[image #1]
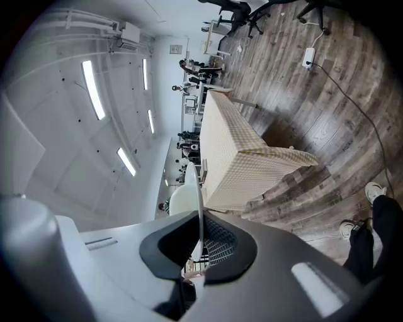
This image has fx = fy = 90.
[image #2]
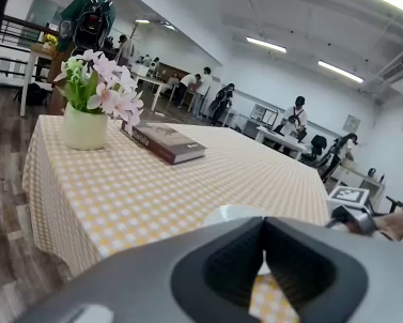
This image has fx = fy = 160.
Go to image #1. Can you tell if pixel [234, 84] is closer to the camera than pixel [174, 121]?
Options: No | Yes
Yes
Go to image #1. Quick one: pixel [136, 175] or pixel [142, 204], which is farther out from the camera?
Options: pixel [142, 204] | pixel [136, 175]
pixel [136, 175]
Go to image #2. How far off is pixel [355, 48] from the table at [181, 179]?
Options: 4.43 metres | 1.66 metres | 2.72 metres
4.43 metres
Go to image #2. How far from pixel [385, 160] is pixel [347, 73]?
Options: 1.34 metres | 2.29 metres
2.29 metres
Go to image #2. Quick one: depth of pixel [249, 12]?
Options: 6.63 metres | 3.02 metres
3.02 metres
